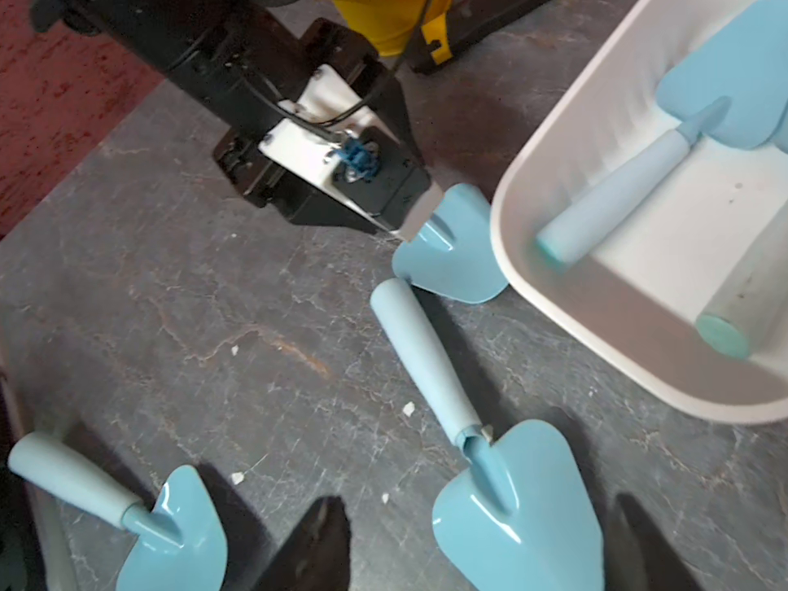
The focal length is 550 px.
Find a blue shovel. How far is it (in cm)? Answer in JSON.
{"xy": [518, 531], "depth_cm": 24.3}
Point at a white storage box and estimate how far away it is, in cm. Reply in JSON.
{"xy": [627, 300], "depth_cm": 29.4}
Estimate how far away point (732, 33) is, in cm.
32.1
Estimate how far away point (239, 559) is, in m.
0.31
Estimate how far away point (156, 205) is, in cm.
48.6
